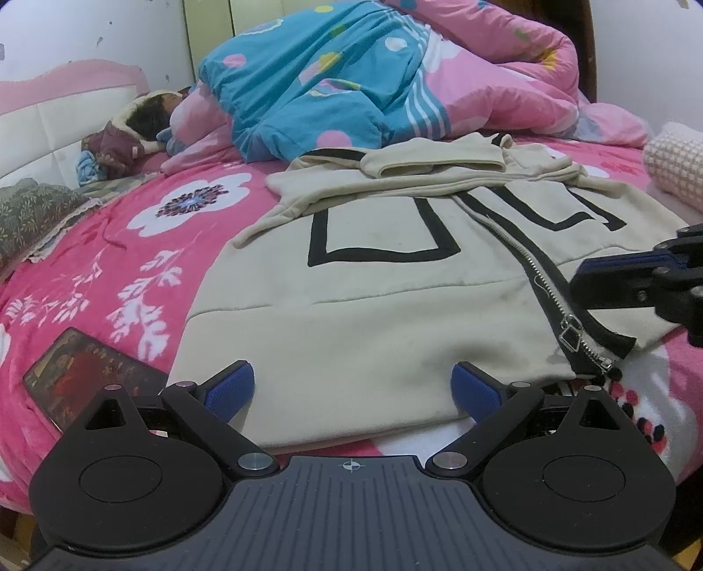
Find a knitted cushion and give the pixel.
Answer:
(677,163)

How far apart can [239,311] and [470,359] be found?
0.445 feet

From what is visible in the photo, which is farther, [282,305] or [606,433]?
[282,305]

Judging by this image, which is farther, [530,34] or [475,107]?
[530,34]

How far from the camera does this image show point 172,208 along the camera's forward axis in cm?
50.2

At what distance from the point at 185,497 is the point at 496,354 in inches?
5.98

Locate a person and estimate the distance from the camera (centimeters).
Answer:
[145,119], 86.8 centimeters

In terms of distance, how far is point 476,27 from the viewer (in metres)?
0.674

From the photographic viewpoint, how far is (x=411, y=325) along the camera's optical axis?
182mm

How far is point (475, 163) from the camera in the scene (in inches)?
17.17

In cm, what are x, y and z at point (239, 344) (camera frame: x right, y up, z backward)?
(-6.3, -3.0, -17.4)

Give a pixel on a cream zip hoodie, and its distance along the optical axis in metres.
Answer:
[374,308], 0.194 metres

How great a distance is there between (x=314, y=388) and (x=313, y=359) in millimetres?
18

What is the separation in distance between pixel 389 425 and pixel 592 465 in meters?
0.098

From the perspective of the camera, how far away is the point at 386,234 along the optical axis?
0.285 metres

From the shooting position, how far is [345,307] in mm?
197

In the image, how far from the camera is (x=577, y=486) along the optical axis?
43 millimetres

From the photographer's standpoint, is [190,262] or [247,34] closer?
[190,262]

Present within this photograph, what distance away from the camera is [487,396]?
0.107m

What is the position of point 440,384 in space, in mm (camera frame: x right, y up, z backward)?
(42, -45, -149)
